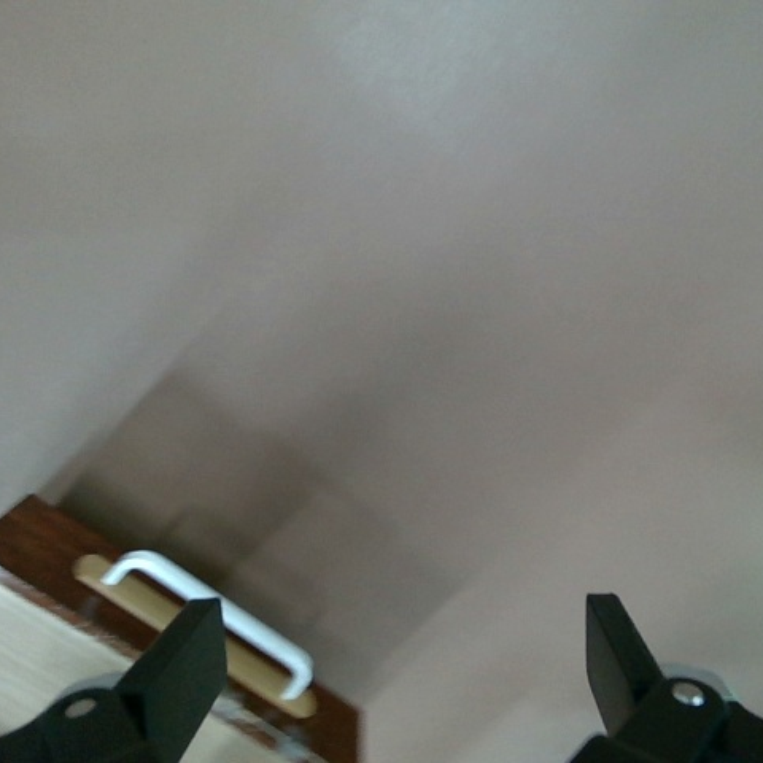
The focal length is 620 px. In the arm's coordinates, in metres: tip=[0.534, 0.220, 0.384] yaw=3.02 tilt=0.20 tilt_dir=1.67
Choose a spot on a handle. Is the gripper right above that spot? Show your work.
Handle: at (264, 638)
Where the gripper would land: (410, 316)
Error right in the picture ~ -0.113 m
Error up in the picture ~ -0.208 m
Picture right, in the arm's axes = (cos(yaw), sin(yaw)) = (cos(3.02), sin(3.02)) = (-0.993, 0.121)
Picture up, in the arm's axes = (-sin(yaw), cos(yaw)) = (-0.121, -0.993)
Move = error right * picture right + error up * picture up = -0.113 * (-0.993, 0.121) + (-0.208) * (-0.121, -0.993) = (0.137, 0.193) m
Goal = tip + move = (0.534, 0.220) + (0.137, 0.193) = (0.671, 0.413) m
Distance to move = sqrt(0.137**2 + 0.193**2) = 0.237 m
Lined up (within 0.02 m)? 0.237 >= 0.02, so no
